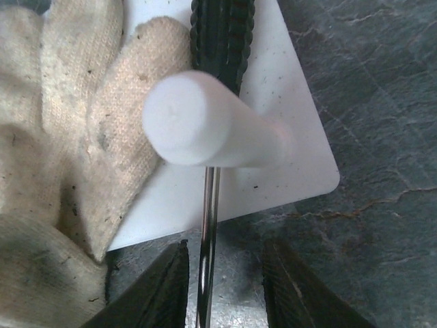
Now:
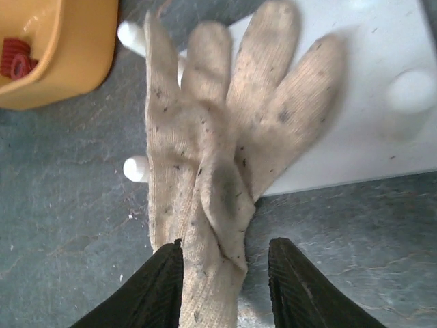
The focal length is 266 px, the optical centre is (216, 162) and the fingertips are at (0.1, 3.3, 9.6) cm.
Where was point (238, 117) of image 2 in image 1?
[64, 144]
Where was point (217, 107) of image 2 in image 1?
[28, 133]
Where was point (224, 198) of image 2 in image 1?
[31, 277]
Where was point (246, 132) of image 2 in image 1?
[75, 164]
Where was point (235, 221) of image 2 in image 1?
[77, 292]
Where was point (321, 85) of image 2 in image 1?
[145, 95]
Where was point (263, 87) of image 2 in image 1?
[83, 98]
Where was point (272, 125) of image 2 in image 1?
[99, 154]
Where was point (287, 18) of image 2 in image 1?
out of view
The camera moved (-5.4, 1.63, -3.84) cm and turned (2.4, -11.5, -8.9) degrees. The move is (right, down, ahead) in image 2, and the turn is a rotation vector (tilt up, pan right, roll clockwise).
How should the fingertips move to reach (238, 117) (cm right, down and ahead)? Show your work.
Match in image 1: (64, 144)
Lens distortion: small
Without the rotation = (64, 144) rotated by (-2.4, 11.5, 8.9) degrees = (132, 139)
Disparity in x = 132 - 238 = -106 px
Pixels from centre = 132 - 216 = -84 px
Depth = (focal length · move right - pixels from centre · move ahead) / disparity = (266 · (-5.4) - (-84) · (-3.84)) / (-106) = (-1436.4 - 322.56) / (-106) = -1758.96 / (-106) = 16.6 cm
Right of the camera = (x - centre x) · depth / focal length = (238 - 216) · 16.6 / 266 = 1.4 cm
Down from the camera = (y - centre y) · depth / focal length = (117 - 162) · 16.6 / 266 = -2.8 cm
Offset = (right, down, depth) - fingertips = (1.4, -2.8, 16.6) - (0.1, 3.3, 9.6) = (1.3, -6.1, 7.0) cm
Would closing now pinch that exact spot? no
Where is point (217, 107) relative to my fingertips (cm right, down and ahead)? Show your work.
Match in image 1: (28, 133)
Lens distortion: small
Without the rotation = (28, 133) rotated by (-2.4, 11.5, 8.9) degrees = (104, 125)
Disparity in x = 104 - 217 = -113 px
Pixels from centre = 104 - 216 = -112 px
Depth = (focal length · move right - pixels from centre · move ahead) / disparity = (266 · (-5.4) - (-112) · (-3.84)) / (-113) = (-1436.4 - 430.08) / (-113) = -1866.48 / (-113) = 16.5 cm
Right of the camera = (x - centre x) · depth / focal length = (217 - 216) · 16.5 / 266 = 0.1 cm
Down from the camera = (y - centre y) · depth / focal length = (107 - 162) · 16.5 / 266 = -3.4 cm
Offset = (right, down, depth) - fingertips = (0.1, -3.4, 16.5) - (0.1, 3.3, 9.6) = (0.0, -6.7, 6.9) cm
Would closing now pinch that exact spot? no
